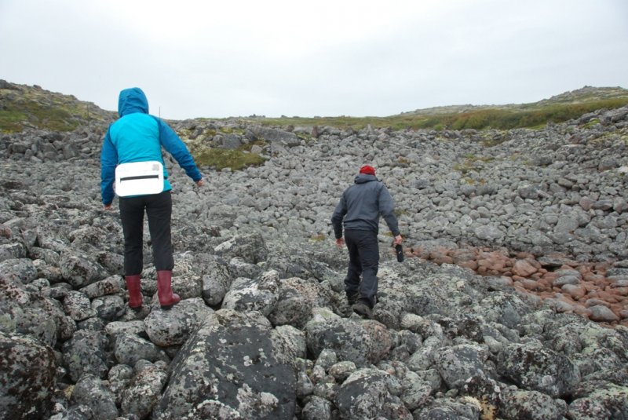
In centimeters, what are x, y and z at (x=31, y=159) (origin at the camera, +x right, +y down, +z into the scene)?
(-1626, -289, 2681)

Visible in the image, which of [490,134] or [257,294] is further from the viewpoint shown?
[490,134]

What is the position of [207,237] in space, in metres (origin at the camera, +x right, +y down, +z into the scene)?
(-2.70, 0.70, 11.83)

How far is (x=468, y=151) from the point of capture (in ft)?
95.3

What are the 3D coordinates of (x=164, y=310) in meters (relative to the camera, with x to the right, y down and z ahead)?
(-1.90, 1.28, 5.92)

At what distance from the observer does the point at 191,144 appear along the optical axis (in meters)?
31.8

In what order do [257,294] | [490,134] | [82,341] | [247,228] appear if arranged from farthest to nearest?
1. [490,134]
2. [247,228]
3. [257,294]
4. [82,341]

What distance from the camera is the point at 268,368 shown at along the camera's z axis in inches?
194

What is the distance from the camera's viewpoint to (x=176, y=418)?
4.32 meters

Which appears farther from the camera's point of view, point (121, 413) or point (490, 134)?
point (490, 134)

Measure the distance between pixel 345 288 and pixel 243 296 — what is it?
3128 mm

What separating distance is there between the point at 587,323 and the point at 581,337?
76.1 inches

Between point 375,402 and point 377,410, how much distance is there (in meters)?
0.09

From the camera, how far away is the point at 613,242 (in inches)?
616

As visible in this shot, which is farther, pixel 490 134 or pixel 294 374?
pixel 490 134

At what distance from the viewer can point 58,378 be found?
4.83m

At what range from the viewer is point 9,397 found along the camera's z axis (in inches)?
160

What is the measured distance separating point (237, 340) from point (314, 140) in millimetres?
27488

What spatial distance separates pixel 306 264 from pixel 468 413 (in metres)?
4.87

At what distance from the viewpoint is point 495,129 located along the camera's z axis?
3606cm

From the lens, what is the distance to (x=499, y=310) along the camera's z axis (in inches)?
336

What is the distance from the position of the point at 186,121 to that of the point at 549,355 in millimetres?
43731

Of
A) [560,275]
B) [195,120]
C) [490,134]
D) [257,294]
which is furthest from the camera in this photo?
[195,120]
